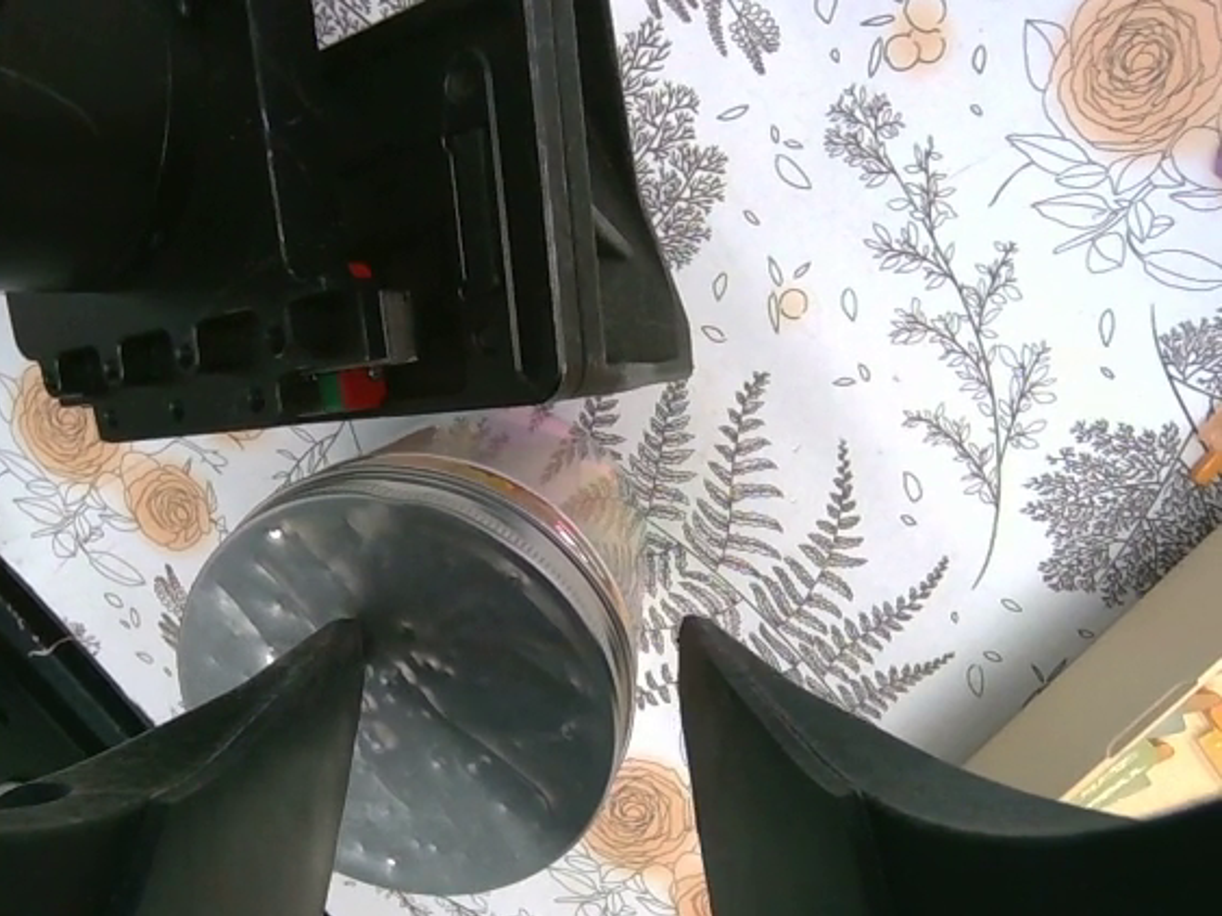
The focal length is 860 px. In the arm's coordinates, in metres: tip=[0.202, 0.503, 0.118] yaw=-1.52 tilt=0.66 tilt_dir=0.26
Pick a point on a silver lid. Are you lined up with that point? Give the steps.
Silver lid: at (500, 656)
Where the gripper would land if it went straight down: (520, 640)
Gap right in the picture ≈ -0.002 m
Gap up in the picture ≈ -0.001 m
Picture right, in the arm's axes = (cos(yaw), sin(yaw)) = (cos(-1.52), sin(-1.52)) = (0.051, -0.999)
Picture up, in the arm's axes = (-sin(yaw), cos(yaw)) = (0.999, 0.051)
Move = gap right * picture right + gap up * picture up = -0.002 * (0.051, -0.999) + (-0.001) * (0.999, 0.051) = (-0.001, 0.002) m
Goal = tip + move = (0.202, 0.503) + (-0.001, 0.002) = (0.201, 0.505) m
Length of the move = sqrt((-0.001)^2 + 0.002^2) = 0.002 m
Lined up (within 0.02 m)? 0.002 < 0.02, so yes
